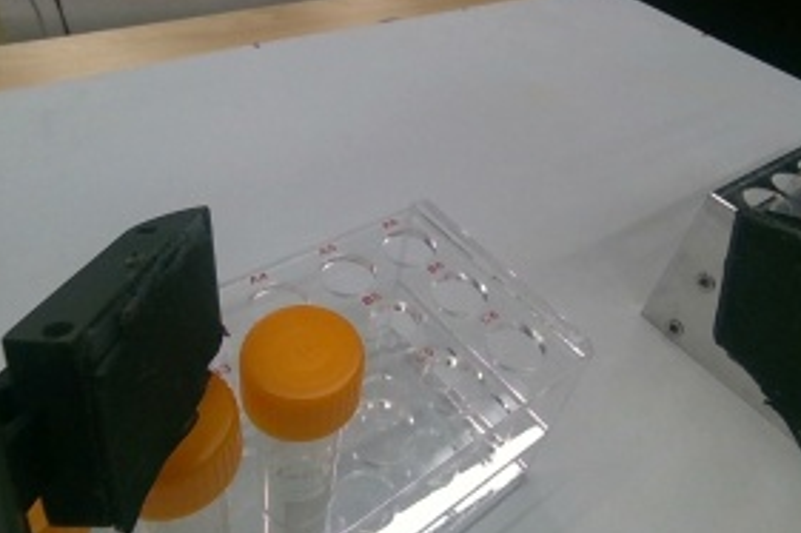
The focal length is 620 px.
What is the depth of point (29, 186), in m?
0.301
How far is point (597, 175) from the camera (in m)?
0.375
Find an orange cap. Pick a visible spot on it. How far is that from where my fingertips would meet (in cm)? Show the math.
Where the fingertips would meet: at (459, 242), depth: about 11.2 cm
Orange cap: at (300, 349), depth: about 10.3 cm
Forward = object depth - fingertip depth = 10.3 - 11.2 = -0.9 cm
Right of the fingertips: about -2.7 cm
Down from the fingertips: about 1.8 cm
Straight-line distance = sqrt(forward^2 + right^2 + down^2) = sqrt((-0.9)^2 + (-2.7)^2 + 1.8^2) = 3.4 cm
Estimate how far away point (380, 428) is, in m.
0.152
